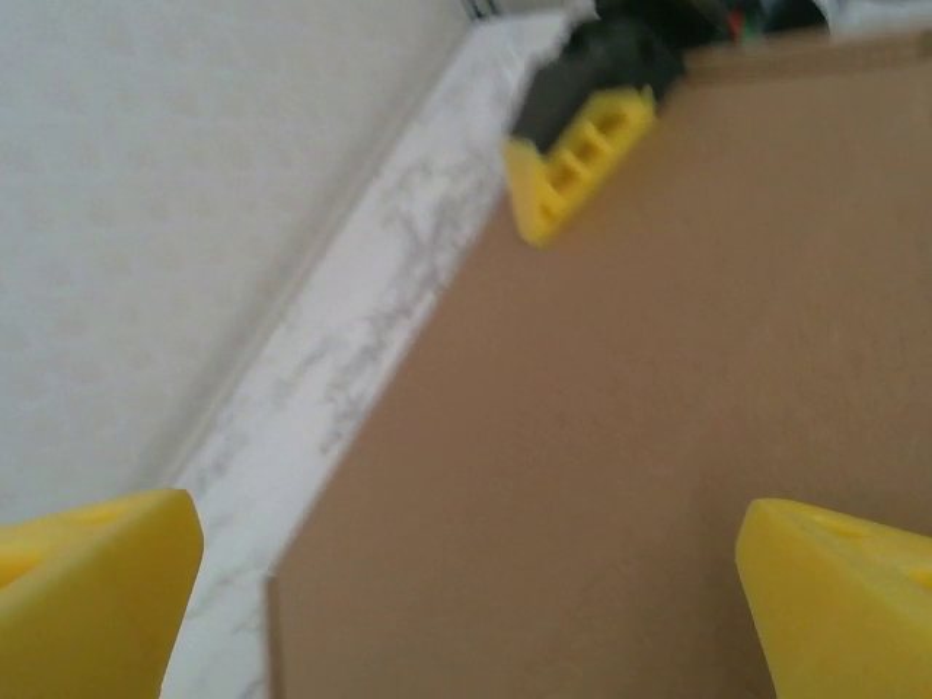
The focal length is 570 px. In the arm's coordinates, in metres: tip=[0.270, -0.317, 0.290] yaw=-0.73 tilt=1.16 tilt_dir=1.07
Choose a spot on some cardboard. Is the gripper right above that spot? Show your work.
Cardboard: at (714, 348)
Where the gripper would land: (570, 581)
Error right in the picture: about 0.043 m
Error up in the picture: about 0.042 m
Picture right, in the arm's axes = (cos(yaw), sin(yaw)) = (cos(-0.73), sin(-0.73)) = (0.745, -0.667)
Picture up, in the arm's axes = (-sin(yaw), cos(yaw)) = (0.667, 0.745)
Move = error right * picture right + error up * picture up = 0.043 * (0.745, -0.667) + 0.042 * (0.667, 0.745) = (0.060, 0.003) m
New position = tip + move = (0.270, -0.317) + (0.060, 0.003) = (0.330, -0.314) m
Distance to move = sqrt(0.060^2 + 0.003^2) = 0.060 m
Lined up (within 0.02 m)? 0.060 >= 0.02, so no
